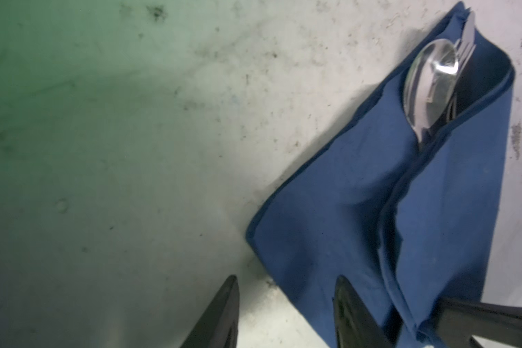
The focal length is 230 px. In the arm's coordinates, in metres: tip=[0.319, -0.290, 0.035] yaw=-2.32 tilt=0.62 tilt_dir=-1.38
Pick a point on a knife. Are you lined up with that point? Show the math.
Knife: at (470, 27)
Going straight down, the gripper lands at: (274, 276)
Error right in the image ~ 0.134 m
Error up in the image ~ 0.132 m
Image right, in the arm's axes = (cos(yaw), sin(yaw)) = (cos(-2.32), sin(-2.32)) = (-0.681, -0.732)
Image up, in the arm's axes = (-sin(yaw), cos(yaw)) = (0.732, -0.681)
Move = error right * image right + error up * image up = 0.134 * (-0.681, -0.732) + 0.132 * (0.732, -0.681) = (0.005, -0.188) m
New position = tip + move = (0.319, -0.290) + (0.005, -0.188) = (0.324, -0.478) m
Length of the move = sqrt(0.005**2 + (-0.188)**2) = 0.188 m
Lined up (within 0.02 m)? 0.188 >= 0.02, so no
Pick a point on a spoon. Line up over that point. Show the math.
Spoon: at (430, 78)
Going straight down, the gripper lands at: (274, 276)
Error right in the image ~ 0.088 m
Error up in the image ~ 0.092 m
Image right, in the arm's axes = (cos(yaw), sin(yaw)) = (cos(-2.32), sin(-2.32)) = (-0.681, -0.732)
Image up, in the arm's axes = (-sin(yaw), cos(yaw)) = (0.732, -0.681)
Move = error right * image right + error up * image up = 0.088 * (-0.681, -0.732) + 0.092 * (0.732, -0.681) = (0.007, -0.127) m
New position = tip + move = (0.319, -0.290) + (0.007, -0.127) = (0.326, -0.417) m
Length of the move = sqrt(0.007**2 + (-0.127)**2) = 0.127 m
Lined up before the move (within 0.02 m)? 0.127 >= 0.02, so no
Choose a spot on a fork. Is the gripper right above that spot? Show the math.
Fork: at (470, 51)
Going straight down, the gripper lands at: (274, 276)
Error right in the image ~ 0.133 m
Error up in the image ~ 0.117 m
Image right, in the arm's axes = (cos(yaw), sin(yaw)) = (cos(-2.32), sin(-2.32)) = (-0.681, -0.732)
Image up, in the arm's axes = (-sin(yaw), cos(yaw)) = (0.732, -0.681)
Move = error right * image right + error up * image up = 0.133 * (-0.681, -0.732) + 0.117 * (0.732, -0.681) = (-0.005, -0.177) m
New position = tip + move = (0.319, -0.290) + (-0.005, -0.177) = (0.314, -0.467) m
Length of the move = sqrt((-0.005)**2 + (-0.177)**2) = 0.177 m
Lined up (within 0.02 m)? 0.177 >= 0.02, so no
